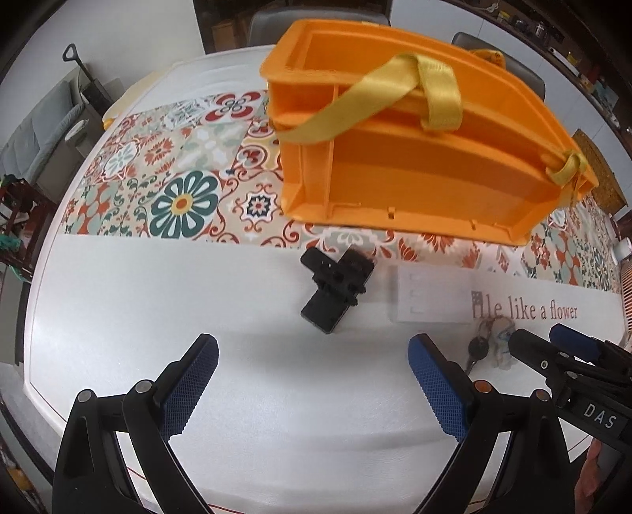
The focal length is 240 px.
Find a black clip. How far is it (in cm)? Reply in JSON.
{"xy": [341, 280], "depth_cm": 16.5}
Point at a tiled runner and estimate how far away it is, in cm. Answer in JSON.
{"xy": [196, 170], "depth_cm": 25.4}
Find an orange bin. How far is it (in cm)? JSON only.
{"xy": [479, 181], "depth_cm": 15.3}
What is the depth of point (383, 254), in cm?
21.6
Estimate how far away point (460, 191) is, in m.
0.171
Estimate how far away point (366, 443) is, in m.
0.158
